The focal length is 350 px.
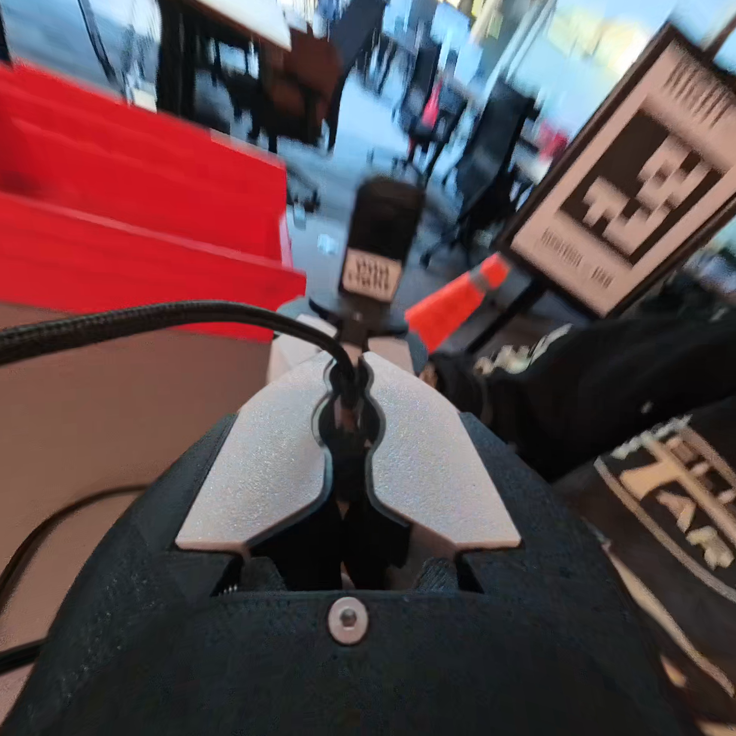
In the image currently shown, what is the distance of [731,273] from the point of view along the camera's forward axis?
3.013 meters

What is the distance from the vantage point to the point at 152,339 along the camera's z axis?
30.4cm

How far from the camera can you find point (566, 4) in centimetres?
450.5

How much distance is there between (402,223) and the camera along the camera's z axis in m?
0.225

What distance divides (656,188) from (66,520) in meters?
0.741

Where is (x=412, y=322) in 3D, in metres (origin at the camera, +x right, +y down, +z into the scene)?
(0.186, -0.192, 1.520)

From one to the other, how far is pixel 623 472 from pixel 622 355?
0.118 m

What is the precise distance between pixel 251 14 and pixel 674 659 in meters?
1.874

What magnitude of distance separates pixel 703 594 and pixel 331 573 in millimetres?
254

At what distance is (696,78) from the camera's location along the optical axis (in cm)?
46.4

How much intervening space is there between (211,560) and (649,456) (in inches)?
13.82

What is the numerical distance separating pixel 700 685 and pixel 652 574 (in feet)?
0.209

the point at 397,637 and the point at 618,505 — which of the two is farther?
the point at 618,505

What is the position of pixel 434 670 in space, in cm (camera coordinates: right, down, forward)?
(0.8, 3.9, 4.3)

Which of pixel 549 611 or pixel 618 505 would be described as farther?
pixel 618 505

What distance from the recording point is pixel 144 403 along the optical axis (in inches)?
10.35

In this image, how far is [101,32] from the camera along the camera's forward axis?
8.124 ft

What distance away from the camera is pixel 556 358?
38.0 centimetres

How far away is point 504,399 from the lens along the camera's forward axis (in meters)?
0.412

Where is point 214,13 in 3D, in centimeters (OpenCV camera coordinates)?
(-48.3, -109.8, 110.5)

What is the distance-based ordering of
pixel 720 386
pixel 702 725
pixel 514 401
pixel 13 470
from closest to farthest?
1. pixel 13 470
2. pixel 702 725
3. pixel 720 386
4. pixel 514 401

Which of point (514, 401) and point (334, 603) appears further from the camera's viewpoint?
point (514, 401)

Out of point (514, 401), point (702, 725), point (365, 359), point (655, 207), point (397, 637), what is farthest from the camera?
point (655, 207)
